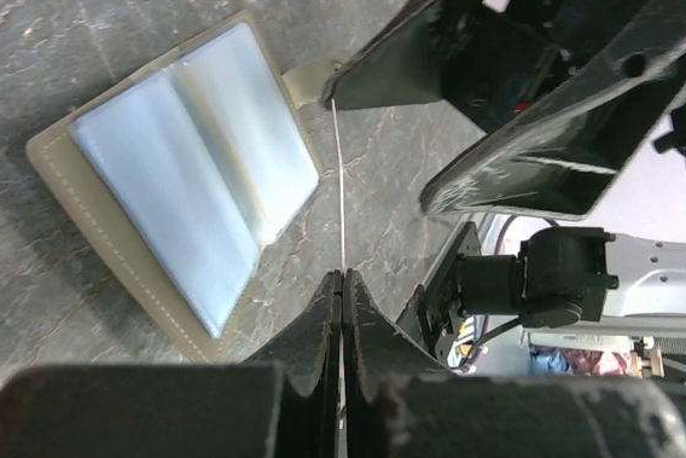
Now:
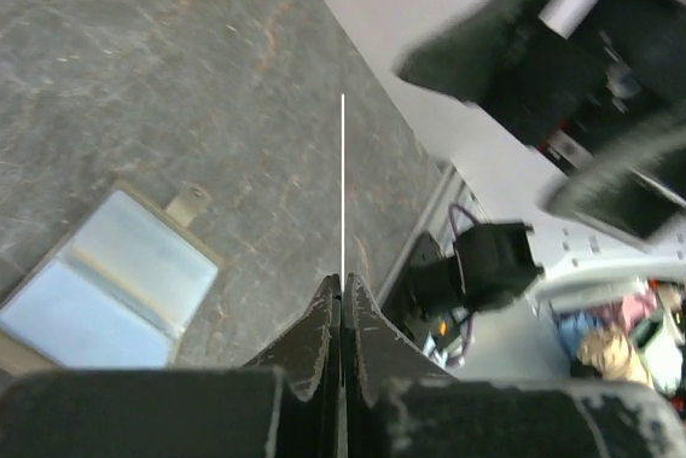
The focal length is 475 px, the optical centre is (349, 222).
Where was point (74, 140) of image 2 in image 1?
out of view
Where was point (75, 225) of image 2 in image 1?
[186, 45]
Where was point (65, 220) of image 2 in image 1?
[176, 30]
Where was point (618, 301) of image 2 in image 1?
[597, 352]
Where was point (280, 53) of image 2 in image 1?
out of view
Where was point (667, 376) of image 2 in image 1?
hidden
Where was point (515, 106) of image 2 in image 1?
moved
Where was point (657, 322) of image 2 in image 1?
hidden
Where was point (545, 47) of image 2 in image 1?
moved
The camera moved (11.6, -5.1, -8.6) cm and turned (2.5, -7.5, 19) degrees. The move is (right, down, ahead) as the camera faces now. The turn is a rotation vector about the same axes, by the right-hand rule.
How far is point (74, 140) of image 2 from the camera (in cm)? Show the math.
Match in image 1: out of view, so can't triangulate
Depth ≈ 33.7 cm
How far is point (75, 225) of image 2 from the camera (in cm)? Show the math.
Match in image 1: (186, 45)
Lens distortion: small
With the camera's turn undone = (186, 45) rotated by (-2.5, 7.5, -19) degrees = (211, 124)
Disparity in x = 211 - 75 = 136 px
Pixels from centre = 211 - 349 = -138 px
Depth = (focal length * move right - pixels from centre * move ahead) / disparity = (475 * 11.6 - (-138) * (-8.6)) / 136 = (5510 - 1186.8) / 136 = 4323.2 / 136 = 31.8 cm
